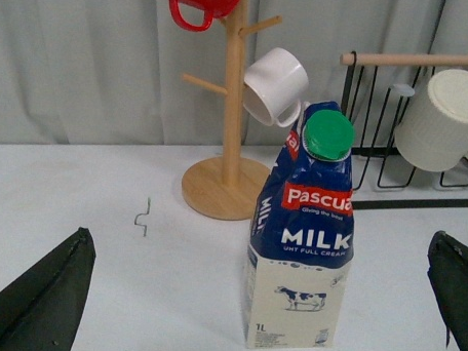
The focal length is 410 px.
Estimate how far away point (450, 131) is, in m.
0.424
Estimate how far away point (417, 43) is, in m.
0.536
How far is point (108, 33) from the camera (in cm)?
50.9
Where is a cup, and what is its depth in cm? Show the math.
Location: (276, 79)
Edges: (273, 124), (278, 48)
Span in the image = sqrt((278 - 273)**2 + (124 - 48)**2) = 76 px
True span ~ 8.8 cm
Distance from the camera = focal length * true span / span in the image = 410 * 8.8 / 76 = 47.5 cm
